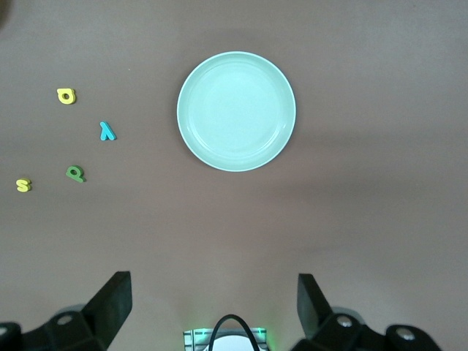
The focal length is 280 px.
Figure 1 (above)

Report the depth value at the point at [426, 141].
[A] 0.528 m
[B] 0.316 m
A

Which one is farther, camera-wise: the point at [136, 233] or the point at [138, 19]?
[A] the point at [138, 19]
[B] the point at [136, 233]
B

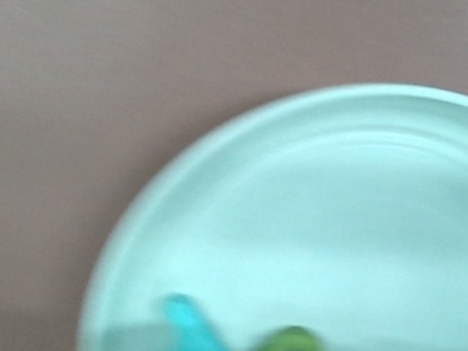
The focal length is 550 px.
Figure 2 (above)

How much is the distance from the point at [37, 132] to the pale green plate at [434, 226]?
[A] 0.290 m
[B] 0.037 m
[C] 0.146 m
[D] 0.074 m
C

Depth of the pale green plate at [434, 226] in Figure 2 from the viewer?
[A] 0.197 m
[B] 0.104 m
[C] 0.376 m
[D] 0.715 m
A

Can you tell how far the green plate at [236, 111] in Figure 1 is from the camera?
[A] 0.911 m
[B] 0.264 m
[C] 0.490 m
C

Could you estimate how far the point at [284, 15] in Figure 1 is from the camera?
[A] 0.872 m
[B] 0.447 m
B

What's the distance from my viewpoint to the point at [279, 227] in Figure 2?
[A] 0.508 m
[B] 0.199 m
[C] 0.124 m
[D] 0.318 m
B

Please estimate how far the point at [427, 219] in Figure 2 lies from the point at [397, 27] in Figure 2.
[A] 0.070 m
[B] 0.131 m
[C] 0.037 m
A

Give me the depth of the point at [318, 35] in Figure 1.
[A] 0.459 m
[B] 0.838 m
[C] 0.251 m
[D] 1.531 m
A

